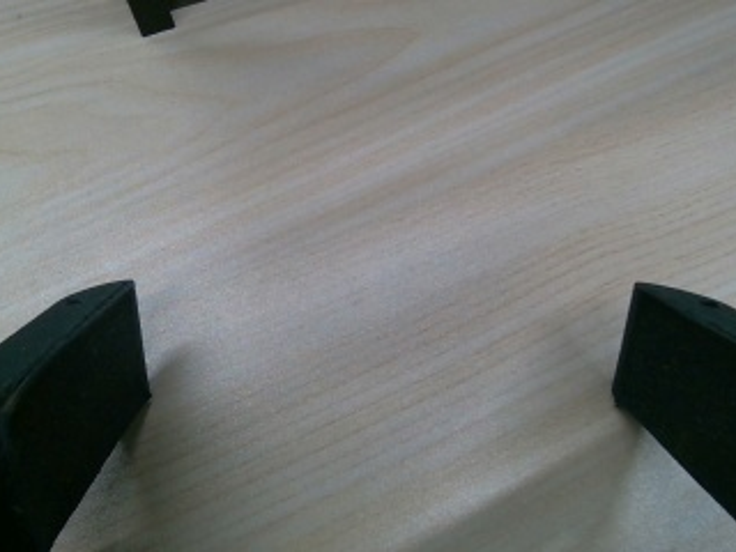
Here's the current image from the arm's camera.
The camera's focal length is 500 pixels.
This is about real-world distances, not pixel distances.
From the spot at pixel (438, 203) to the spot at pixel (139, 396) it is 3.8 inches.
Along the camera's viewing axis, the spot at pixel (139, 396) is 3.8 inches out.
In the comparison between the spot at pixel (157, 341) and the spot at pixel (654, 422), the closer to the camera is the spot at pixel (654, 422).
